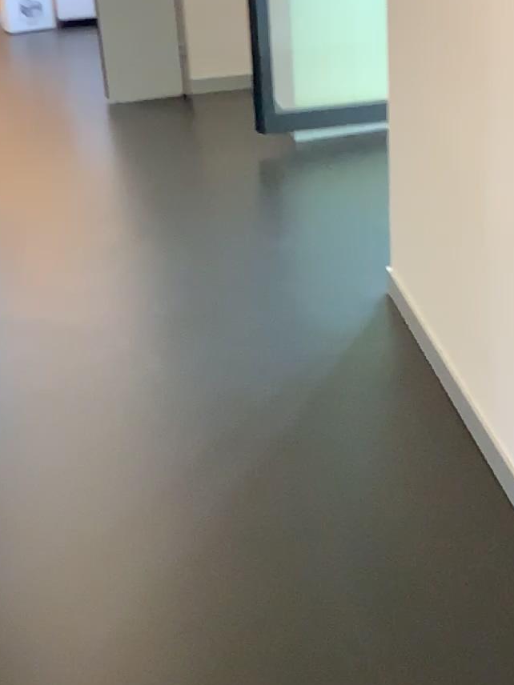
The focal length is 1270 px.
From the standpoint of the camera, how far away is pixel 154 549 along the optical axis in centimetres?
283

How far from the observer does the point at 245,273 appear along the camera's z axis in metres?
4.41

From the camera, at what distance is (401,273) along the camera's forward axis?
153 inches

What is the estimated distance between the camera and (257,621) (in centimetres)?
256

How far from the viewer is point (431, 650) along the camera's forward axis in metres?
2.43

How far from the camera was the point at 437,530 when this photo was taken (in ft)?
9.27

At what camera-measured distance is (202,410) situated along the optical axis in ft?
11.3

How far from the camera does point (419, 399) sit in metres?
3.43
